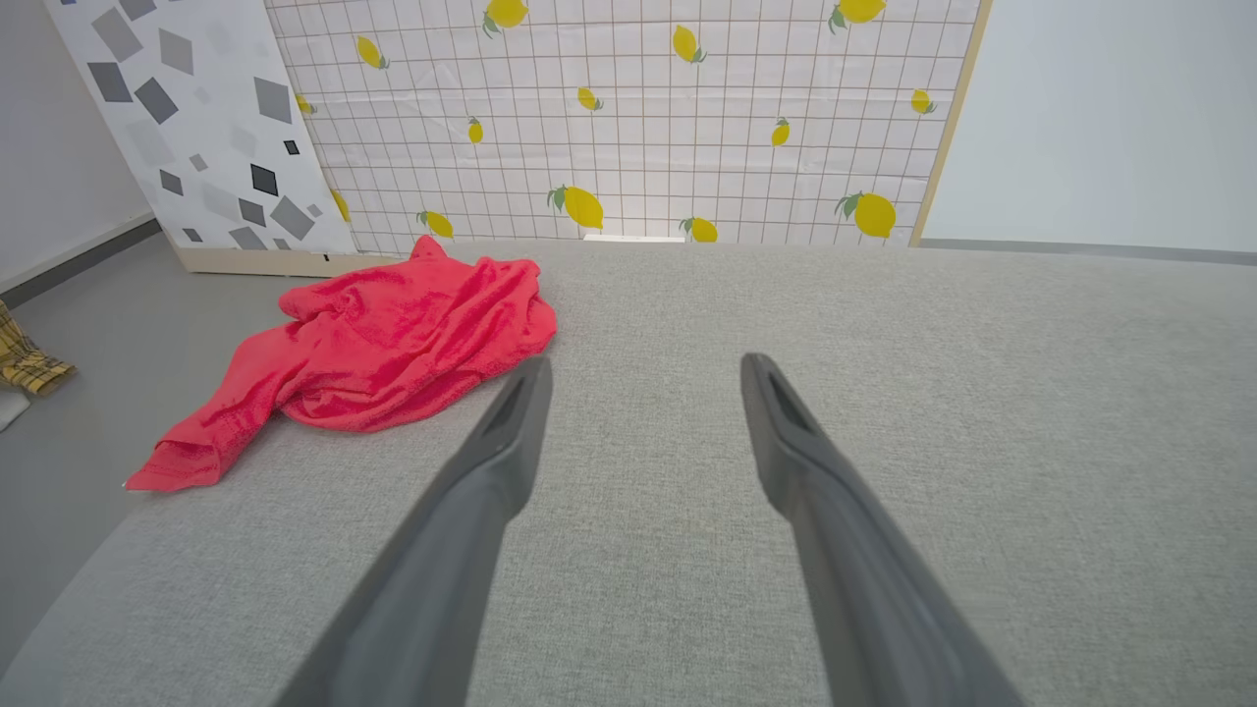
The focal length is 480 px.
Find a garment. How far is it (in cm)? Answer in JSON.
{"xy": [373, 338], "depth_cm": 30.9}
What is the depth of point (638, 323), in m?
0.365
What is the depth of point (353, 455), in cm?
28.4
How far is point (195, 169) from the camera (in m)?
1.063
